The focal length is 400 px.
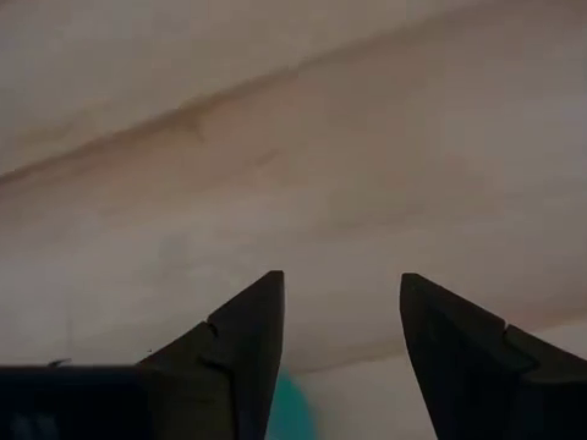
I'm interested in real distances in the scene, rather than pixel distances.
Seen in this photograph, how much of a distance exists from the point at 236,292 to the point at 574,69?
17.7 cm

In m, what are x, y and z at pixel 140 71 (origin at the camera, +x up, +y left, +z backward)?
(0.067, 0.069, -0.183)

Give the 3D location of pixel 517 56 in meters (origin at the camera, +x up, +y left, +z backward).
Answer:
(0.064, -0.088, -0.151)

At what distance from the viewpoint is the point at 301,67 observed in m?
0.169

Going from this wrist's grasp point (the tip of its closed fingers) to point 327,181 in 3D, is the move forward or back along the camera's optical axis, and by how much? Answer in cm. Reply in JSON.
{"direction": "forward", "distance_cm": 7.1}

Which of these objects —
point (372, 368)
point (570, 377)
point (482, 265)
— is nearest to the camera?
point (570, 377)

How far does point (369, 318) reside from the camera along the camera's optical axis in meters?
0.193

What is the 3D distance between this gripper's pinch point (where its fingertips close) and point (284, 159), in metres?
0.088

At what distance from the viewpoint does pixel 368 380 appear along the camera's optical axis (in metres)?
0.203

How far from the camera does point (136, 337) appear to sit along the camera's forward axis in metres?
0.224

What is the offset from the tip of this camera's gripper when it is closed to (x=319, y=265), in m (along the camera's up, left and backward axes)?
(-0.002, 0.002, -0.082)

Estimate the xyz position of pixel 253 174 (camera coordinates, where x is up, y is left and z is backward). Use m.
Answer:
(0.021, 0.018, -0.185)

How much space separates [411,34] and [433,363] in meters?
0.130

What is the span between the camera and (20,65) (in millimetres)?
193

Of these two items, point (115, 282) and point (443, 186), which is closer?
point (443, 186)

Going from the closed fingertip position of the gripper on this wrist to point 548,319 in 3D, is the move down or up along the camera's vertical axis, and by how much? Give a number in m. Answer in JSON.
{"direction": "down", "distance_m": 0.026}

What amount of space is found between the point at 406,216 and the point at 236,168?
0.081 m

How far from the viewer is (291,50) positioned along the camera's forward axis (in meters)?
0.167

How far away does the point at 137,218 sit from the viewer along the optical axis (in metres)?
0.203

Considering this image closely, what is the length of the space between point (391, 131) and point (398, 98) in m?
0.014

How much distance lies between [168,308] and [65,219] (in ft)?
0.233

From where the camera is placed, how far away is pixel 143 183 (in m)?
0.197

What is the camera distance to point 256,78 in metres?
0.173

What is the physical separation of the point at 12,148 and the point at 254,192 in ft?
0.420

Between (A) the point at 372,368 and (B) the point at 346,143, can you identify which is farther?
(A) the point at 372,368

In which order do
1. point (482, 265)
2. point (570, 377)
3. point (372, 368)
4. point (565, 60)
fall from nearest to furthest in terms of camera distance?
point (570, 377) < point (565, 60) < point (482, 265) < point (372, 368)
